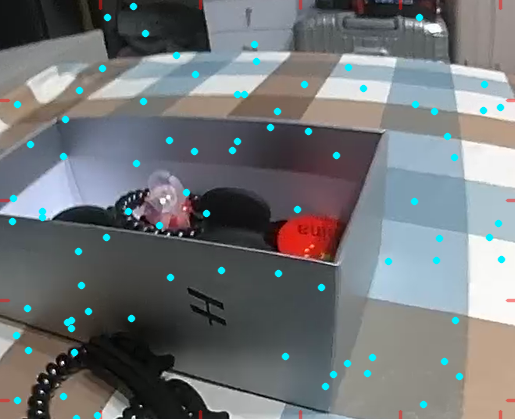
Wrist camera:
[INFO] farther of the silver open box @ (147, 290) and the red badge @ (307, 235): The red badge.
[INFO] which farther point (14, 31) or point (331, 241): Point (14, 31).
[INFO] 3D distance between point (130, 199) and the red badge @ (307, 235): 8.8 cm.
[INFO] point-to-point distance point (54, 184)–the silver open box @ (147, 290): 14.0 cm.
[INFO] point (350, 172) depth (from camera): 21.3 cm.
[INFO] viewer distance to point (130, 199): 23.1 cm.
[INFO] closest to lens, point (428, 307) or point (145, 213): Point (428, 307).
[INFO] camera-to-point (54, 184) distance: 26.2 cm.
